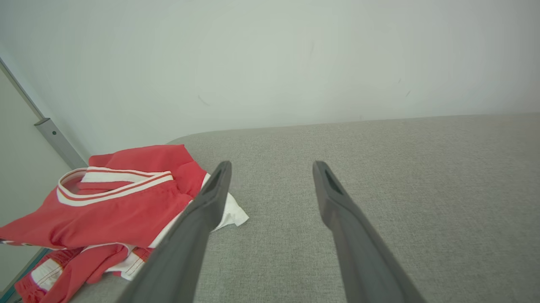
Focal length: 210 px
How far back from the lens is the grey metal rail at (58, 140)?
Roughly 616 mm.

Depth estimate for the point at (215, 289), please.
Estimated at 191 mm.

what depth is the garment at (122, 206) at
220 mm from the camera.

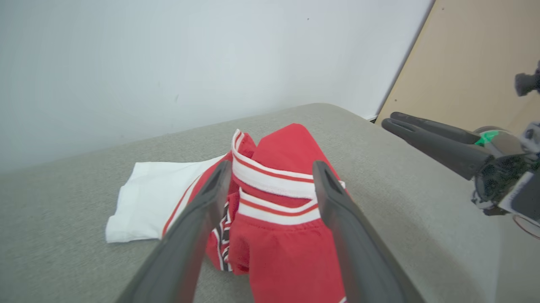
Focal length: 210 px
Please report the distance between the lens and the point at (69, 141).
Roughly 354 mm from the viewpoint.

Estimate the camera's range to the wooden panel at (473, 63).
The depth is 735 mm.

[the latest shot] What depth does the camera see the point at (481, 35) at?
Close to 690 mm.

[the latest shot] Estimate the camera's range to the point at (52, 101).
Close to 315 mm.

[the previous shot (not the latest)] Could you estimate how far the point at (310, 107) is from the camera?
Roughly 563 mm from the viewpoint.

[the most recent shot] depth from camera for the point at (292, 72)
Estimated at 639 mm.

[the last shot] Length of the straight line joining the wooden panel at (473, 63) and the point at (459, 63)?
~44 mm

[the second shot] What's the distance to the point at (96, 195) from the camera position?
229 mm, roughly.

